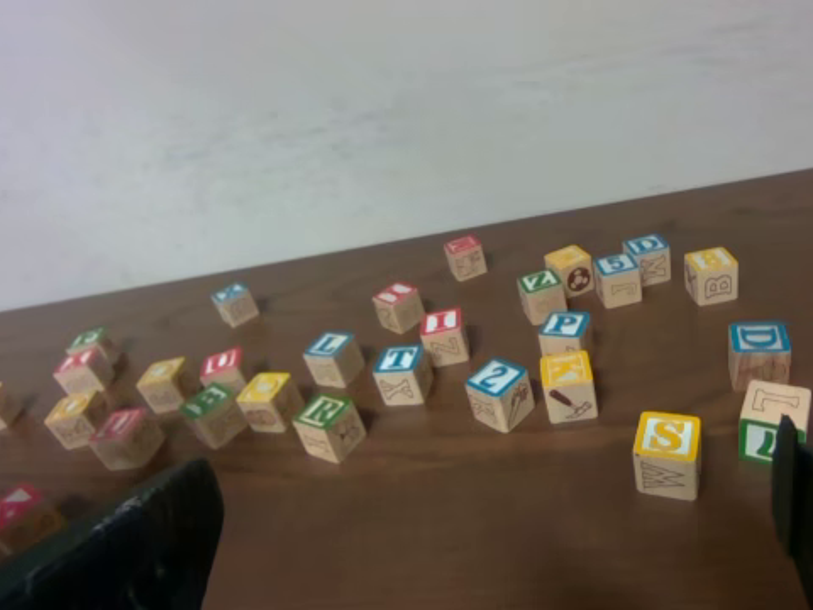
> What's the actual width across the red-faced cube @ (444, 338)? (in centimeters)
~3.2 cm
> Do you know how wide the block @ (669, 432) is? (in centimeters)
~3.1 cm
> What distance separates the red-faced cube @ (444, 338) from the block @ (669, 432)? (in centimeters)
~18.1 cm
